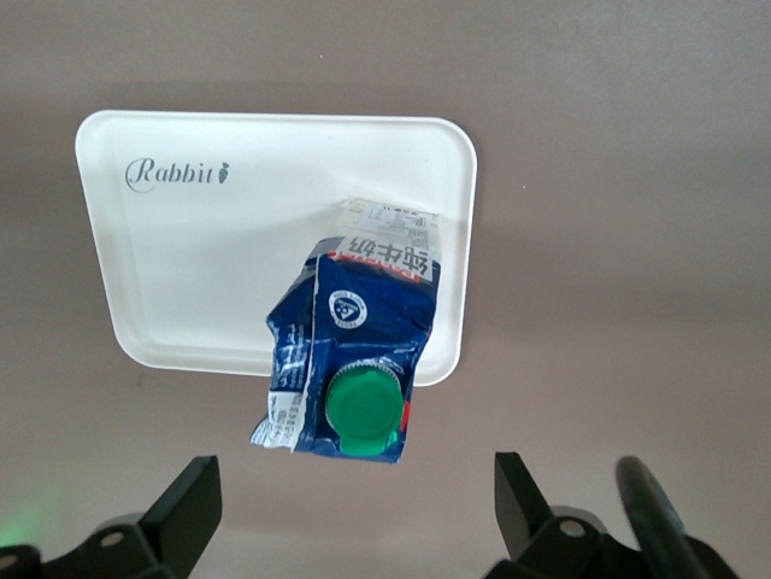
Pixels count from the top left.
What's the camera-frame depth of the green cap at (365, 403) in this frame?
18.5 cm
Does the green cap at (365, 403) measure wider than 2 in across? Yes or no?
No
